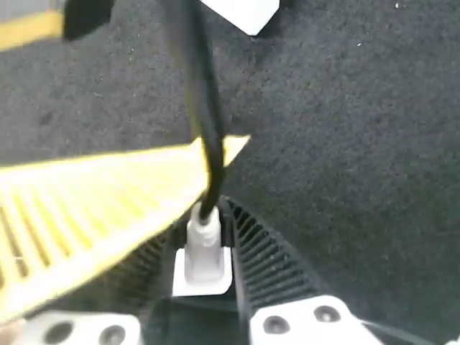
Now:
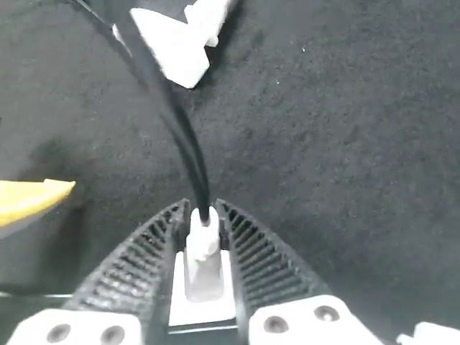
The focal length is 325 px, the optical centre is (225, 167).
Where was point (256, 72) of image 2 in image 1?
[336, 27]
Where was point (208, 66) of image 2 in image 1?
[277, 8]
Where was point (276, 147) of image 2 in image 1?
[346, 128]
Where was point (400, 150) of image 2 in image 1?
out of view
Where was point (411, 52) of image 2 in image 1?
out of view
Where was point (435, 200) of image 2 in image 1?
out of view
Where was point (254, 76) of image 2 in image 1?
[333, 32]
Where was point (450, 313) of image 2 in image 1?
out of view
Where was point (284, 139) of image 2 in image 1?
[358, 119]
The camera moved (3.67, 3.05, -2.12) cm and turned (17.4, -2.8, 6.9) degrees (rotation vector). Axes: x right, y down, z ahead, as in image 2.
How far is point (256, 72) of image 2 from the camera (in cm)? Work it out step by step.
Match in image 1: (336, 27)
Lens distortion: small
Corrected for the turn = (336, 27) rotated by (-17.4, 2.8, -6.9) degrees = (333, 120)
Shift in x = 333 - 256 = 77 px
Pixels from centre = 333 - 225 = 108 px
Depth = (focal length · move right - pixels from centre · move ahead) / shift = (325 · 3.67 - 108 · (-2.12)) / 77 = (1192.75 - (-228.96)) / 77 = 1421.71 / 77 = 18.5 cm
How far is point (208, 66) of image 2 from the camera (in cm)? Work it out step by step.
Match in image 1: (277, 8)
Lens distortion: small
Corrected for the turn = (277, 8) rotated by (-17.4, 2.8, -6.9) degrees = (276, 111)
Shift in x = 276 - 208 = 68 px
Pixels from centre = 276 - 225 = 51 px
Depth = (focal length · move right - pixels from centre · move ahead) / shift = (325 · 3.67 - 51 · (-2.12)) / 68 = (1192.75 - (-108.12)) / 68 = 1300.87 / 68 = 19.1 cm
